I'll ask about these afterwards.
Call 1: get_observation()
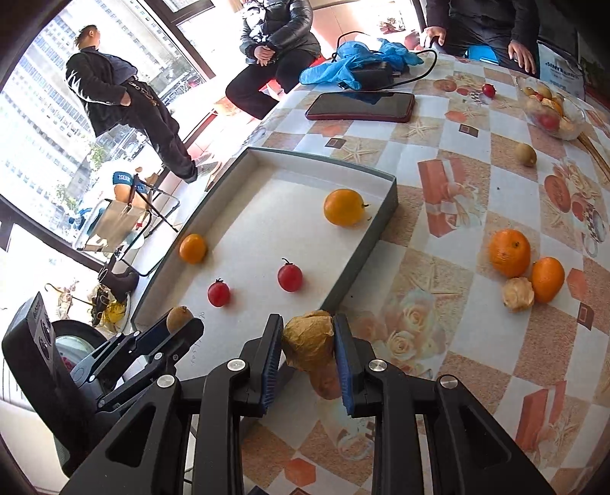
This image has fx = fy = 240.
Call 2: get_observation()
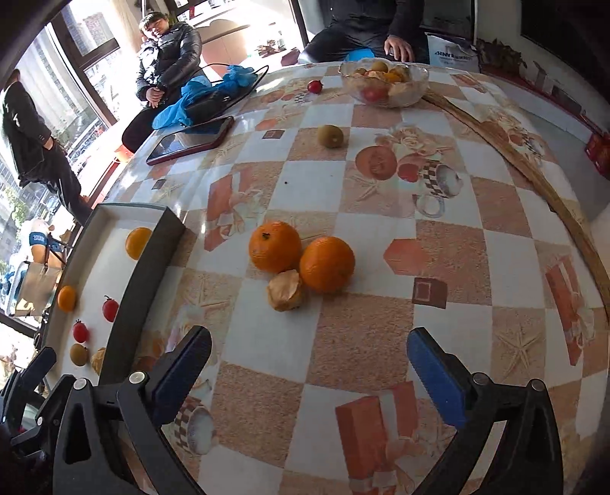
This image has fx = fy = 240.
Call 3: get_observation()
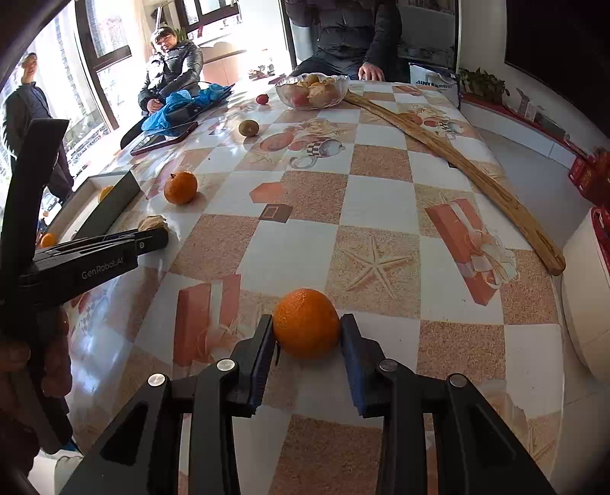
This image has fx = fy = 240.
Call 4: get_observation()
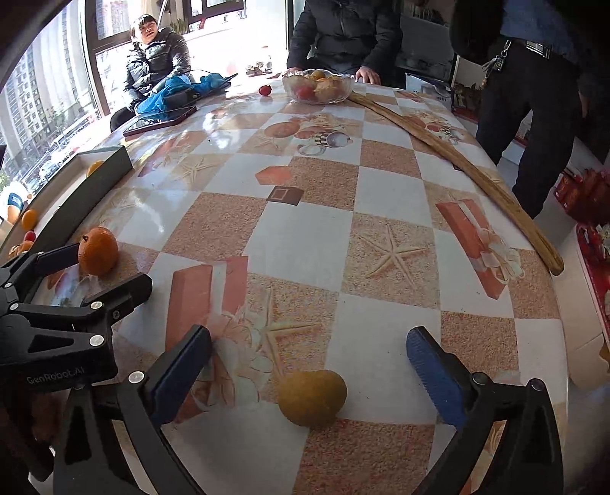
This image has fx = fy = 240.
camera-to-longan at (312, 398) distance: 3.1 inches
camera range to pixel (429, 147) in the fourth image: 9.4 inches
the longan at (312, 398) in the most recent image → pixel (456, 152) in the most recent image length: 11.0 inches
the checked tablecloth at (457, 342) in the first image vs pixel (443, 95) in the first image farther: pixel (443, 95) in the first image
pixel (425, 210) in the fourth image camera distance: 6.6 inches
